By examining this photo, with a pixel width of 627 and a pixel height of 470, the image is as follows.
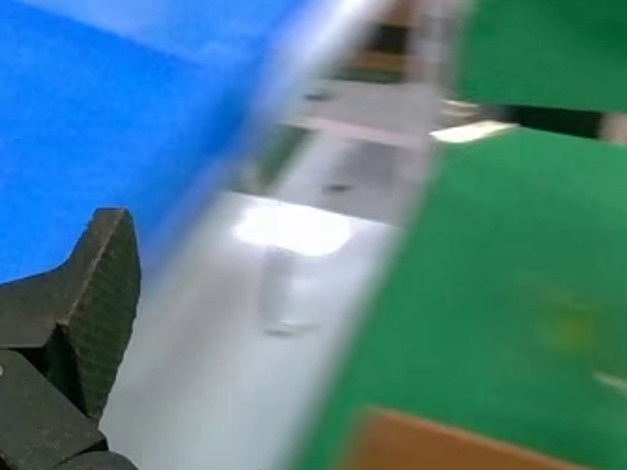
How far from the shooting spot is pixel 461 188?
819 mm

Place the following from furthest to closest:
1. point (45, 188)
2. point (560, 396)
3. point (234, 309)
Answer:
point (234, 309), point (560, 396), point (45, 188)

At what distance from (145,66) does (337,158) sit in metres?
1.545

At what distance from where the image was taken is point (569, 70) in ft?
4.495

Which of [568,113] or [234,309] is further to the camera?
[568,113]

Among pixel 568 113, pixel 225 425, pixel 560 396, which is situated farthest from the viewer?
pixel 568 113

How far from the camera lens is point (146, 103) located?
38.7cm

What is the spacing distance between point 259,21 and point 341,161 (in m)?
1.525

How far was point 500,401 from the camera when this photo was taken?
61.2 centimetres

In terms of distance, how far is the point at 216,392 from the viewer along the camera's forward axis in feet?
2.549

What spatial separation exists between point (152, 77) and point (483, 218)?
45.5 cm

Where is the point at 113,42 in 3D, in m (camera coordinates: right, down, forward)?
(-0.103, -0.100, 0.418)

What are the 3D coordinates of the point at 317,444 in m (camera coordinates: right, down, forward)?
(0.003, 0.149, 0.596)

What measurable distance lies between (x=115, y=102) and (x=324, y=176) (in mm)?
1510

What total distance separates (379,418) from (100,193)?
0.279 metres

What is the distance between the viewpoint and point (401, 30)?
6.865 feet

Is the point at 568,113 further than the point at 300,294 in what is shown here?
Yes

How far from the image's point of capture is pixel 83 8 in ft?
1.396

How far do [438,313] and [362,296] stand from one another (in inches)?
7.52

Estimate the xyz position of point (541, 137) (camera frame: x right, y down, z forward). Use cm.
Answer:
(25.3, -10.9, 89.0)

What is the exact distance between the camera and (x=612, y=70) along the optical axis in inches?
53.05

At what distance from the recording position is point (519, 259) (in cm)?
73.3

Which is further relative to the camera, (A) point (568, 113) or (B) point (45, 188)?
(A) point (568, 113)
